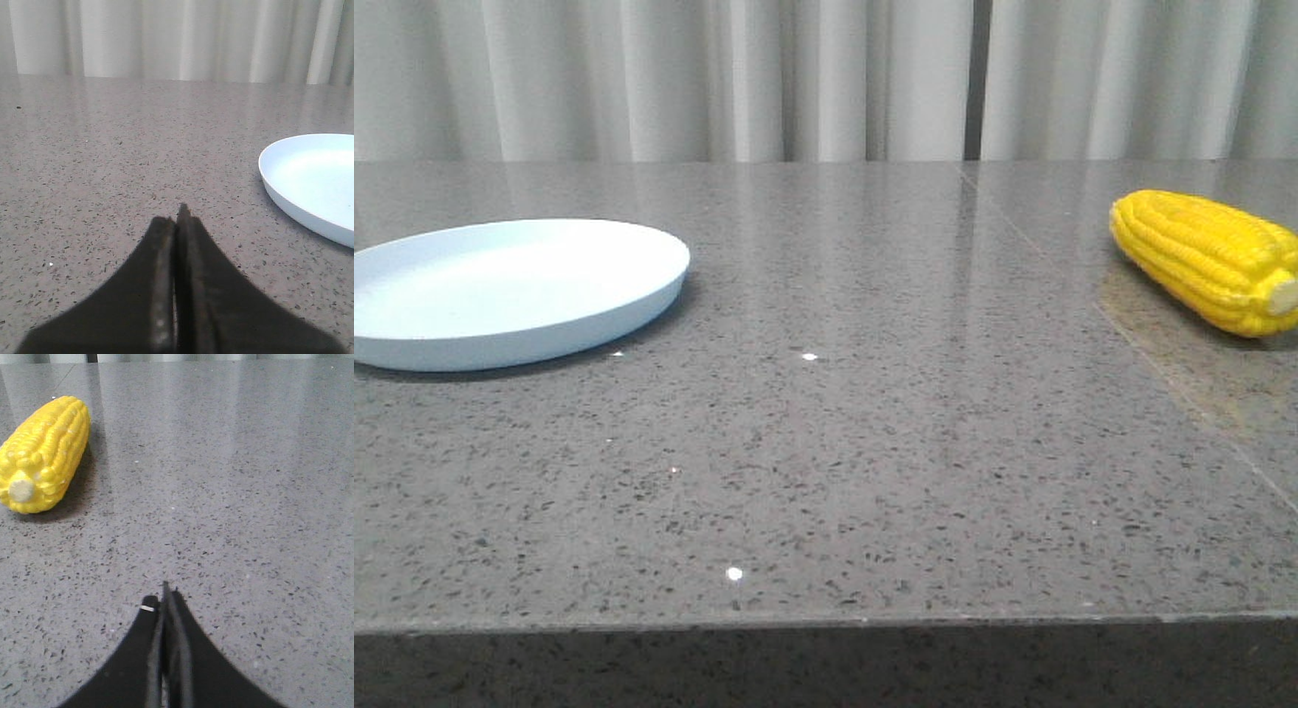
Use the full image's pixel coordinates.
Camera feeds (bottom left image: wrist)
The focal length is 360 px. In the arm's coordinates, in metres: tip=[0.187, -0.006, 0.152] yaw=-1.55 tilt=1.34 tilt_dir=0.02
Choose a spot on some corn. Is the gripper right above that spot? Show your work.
Corn: pixel (41, 453)
Where the gripper would land: (172, 700)
Gap right in the image ≈ -0.073 m
Gap up in the image ≈ 0.130 m
Image right, in the arm's axes = (cos(yaw), sin(yaw)) = (cos(-1.55), sin(-1.55)) = (0.021, -1.000)
Image up, in the arm's axes = (-sin(yaw), cos(yaw)) = (1.000, 0.021)
Move = gap right * image right + gap up * image up = -0.073 * (0.021, -1.000) + 0.130 * (1.000, 0.021) = (0.128, 0.076) m
Goal = tip + move = (0.187, -0.006) + (0.128, 0.076) = (0.315, 0.070) m
Distance to move = sqrt(0.128^2 + 0.076^2) = 0.149 m
Lined up (within 0.02 m)? 0.149 >= 0.02, so no
